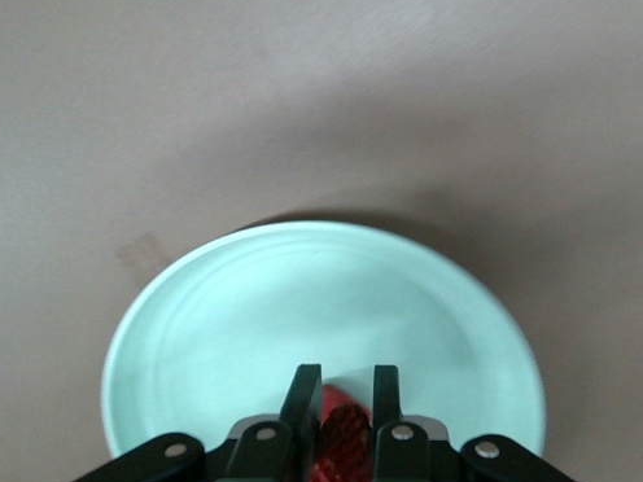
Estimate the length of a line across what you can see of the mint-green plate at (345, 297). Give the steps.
True span ≈ 17.4 cm
Edge pixels: (112, 339), (522, 336)
Apparent span = sqrt((522 - 112)^2 + (339 - 336)^2) = 410 px
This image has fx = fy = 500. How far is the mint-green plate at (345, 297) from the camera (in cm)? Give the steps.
Distance from the camera = focal length * true span / apparent span = 500 * 17.4 / 410 = 21.2 cm
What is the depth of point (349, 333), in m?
0.24
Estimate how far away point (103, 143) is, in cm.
22.3
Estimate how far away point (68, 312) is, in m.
0.25
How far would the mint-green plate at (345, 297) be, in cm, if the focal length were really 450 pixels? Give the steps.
Distance from the camera = focal length * true span / apparent span = 450 * 17.4 / 410 = 19.1 cm
